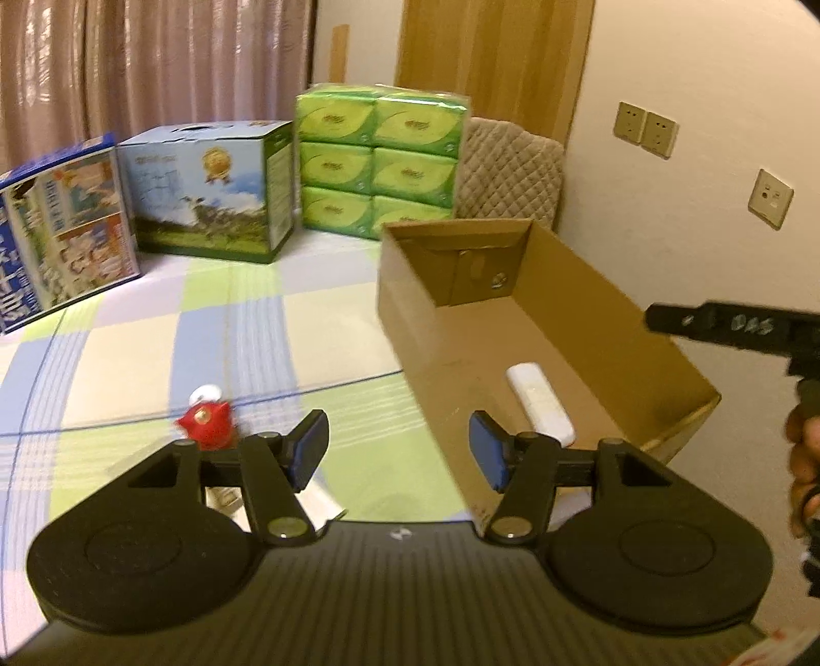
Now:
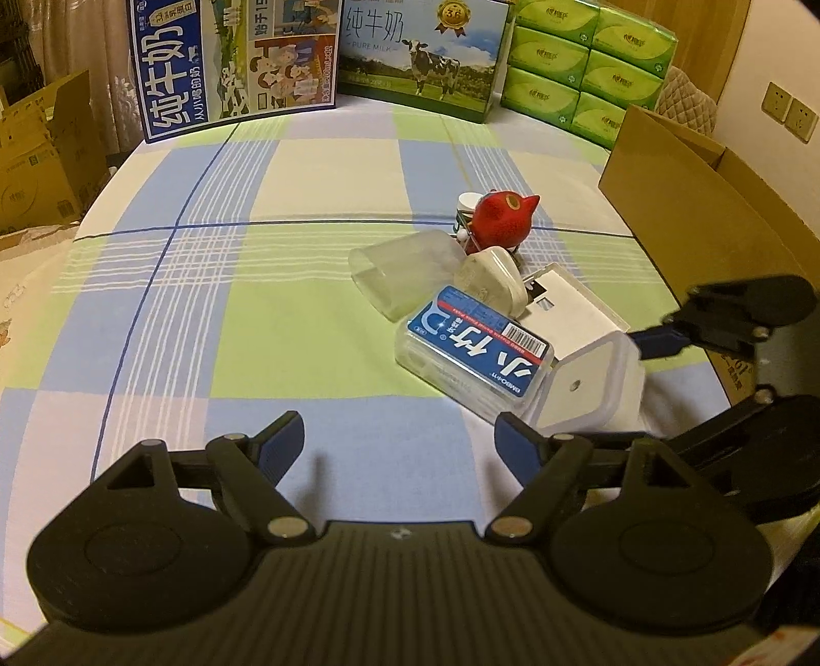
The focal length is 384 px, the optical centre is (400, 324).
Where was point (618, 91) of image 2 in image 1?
[411, 187]
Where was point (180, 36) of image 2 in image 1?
[2, 243]
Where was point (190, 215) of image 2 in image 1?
[29, 421]
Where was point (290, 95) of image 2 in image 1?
[99, 275]
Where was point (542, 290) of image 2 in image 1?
hidden
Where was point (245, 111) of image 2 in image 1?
[68, 297]
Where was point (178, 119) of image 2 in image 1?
[20, 312]
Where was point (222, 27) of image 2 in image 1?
[29, 230]
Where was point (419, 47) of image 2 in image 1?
[198, 202]
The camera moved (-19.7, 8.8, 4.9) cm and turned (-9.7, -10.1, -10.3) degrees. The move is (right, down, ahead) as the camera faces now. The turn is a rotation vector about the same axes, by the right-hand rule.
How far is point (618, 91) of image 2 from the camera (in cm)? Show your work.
In image 1: (411, 187)
Lens distortion: too large to triangulate
Depth by eye ≈ 46.1 cm
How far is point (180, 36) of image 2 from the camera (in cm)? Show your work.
In image 1: (2, 243)
Lens distortion: too large to triangulate
Depth by eye ≈ 30.4 cm
